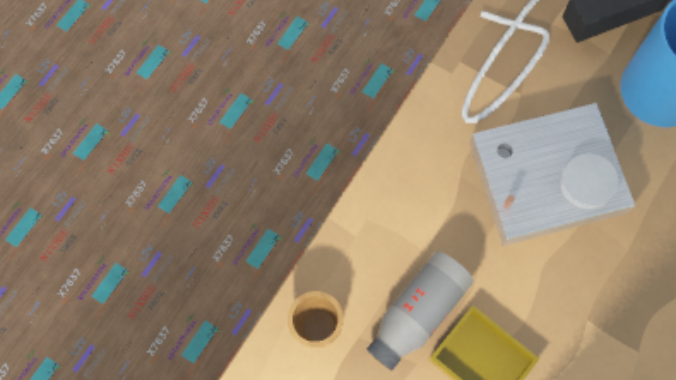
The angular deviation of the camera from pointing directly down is 19 deg.
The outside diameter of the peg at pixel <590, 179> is 2.0 inches.
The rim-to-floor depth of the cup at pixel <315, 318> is 1.8 inches.
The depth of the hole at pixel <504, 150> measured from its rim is 0.5 inches.
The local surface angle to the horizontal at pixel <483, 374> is 0 deg.
